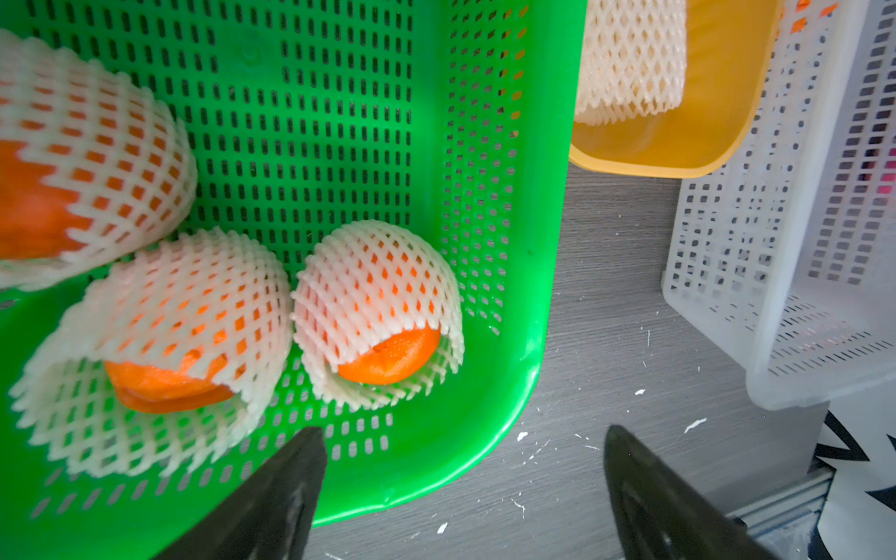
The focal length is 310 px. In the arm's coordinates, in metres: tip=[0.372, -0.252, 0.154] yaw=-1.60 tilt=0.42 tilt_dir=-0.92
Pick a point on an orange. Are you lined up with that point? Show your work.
Orange: at (393, 360)
Spot straight below the gripper: (415, 354)
Gap right in the picture ≈ -0.011 m
Gap up in the picture ≈ 0.000 m
Picture right, in the arm's axes = (cos(yaw), sin(yaw)) = (cos(-1.60), sin(-1.60)) = (-0.029, -1.000)
Picture up, in the arm's axes = (-sin(yaw), cos(yaw)) = (1.000, -0.029)
Move = gap right × picture right + gap up × picture up = -0.011 × (-0.029, -1.000) + 0.000 × (1.000, -0.029) = (0.000, 0.011) m
New position = tip + move = (0.372, -0.252) + (0.000, 0.011) = (0.372, -0.241) m
Length of the move = √(0.000² + 0.011²) = 0.011 m
Lined up (within 0.02 m)? 0.011 < 0.02, so yes
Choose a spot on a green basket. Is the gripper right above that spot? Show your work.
Green basket: at (393, 111)
Spot straight below the gripper: (415, 354)
Gap right in the picture ≈ 0.004 m
Gap up in the picture ≈ 0.117 m
Picture right, in the arm's axes = (cos(yaw), sin(yaw)) = (cos(-1.60), sin(-1.60)) = (-0.029, -1.000)
Picture up, in the arm's axes = (-sin(yaw), cos(yaw)) = (1.000, -0.029)
Move = gap right × picture right + gap up × picture up = 0.004 × (-0.029, -1.000) + 0.117 × (1.000, -0.029) = (0.117, -0.007) m
New position = tip + move = (0.372, -0.252) + (0.117, -0.007) = (0.489, -0.259) m
Length of the move = √(0.117² + (-0.007)²) = 0.117 m
Lined up (within 0.02 m)? 0.117 ≥ 0.02, so no
